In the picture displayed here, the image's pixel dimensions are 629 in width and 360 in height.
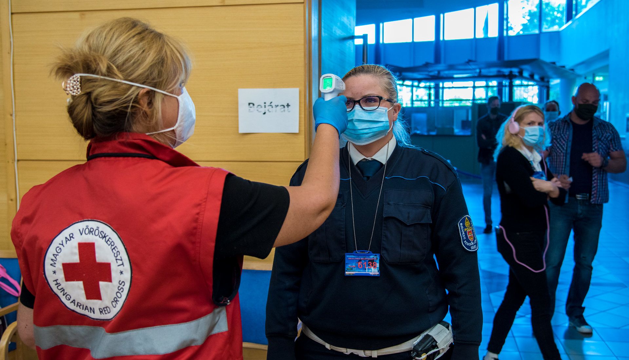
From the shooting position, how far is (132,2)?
2.31 meters

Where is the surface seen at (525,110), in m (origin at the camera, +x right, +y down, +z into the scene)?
(1.27, -0.42, 2.90)

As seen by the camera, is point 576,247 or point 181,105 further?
point 576,247

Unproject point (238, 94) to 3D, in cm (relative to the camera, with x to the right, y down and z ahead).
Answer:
(-36, -40, 226)

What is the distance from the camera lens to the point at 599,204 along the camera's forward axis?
10.8 feet

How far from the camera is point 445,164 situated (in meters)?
1.57

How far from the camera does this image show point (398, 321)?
4.60ft

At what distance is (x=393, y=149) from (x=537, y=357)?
216 cm

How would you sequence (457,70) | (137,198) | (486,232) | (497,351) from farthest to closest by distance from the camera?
(457,70) → (486,232) → (497,351) → (137,198)

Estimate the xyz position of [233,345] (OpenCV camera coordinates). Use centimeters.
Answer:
(-17, 35, 103)

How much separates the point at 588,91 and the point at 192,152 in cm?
283

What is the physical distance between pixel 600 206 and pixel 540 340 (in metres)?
1.20

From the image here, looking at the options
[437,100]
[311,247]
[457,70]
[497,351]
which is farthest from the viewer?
[437,100]

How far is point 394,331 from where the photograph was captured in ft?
4.58

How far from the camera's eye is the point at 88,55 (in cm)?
93

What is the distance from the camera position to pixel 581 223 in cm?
332

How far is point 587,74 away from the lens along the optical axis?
1611cm

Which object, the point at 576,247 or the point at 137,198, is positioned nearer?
the point at 137,198

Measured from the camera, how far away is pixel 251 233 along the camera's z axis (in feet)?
3.06

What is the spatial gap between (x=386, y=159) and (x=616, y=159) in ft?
8.84

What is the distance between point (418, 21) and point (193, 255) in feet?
68.7

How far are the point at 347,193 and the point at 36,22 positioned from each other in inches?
72.9

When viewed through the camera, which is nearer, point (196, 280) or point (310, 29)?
point (196, 280)
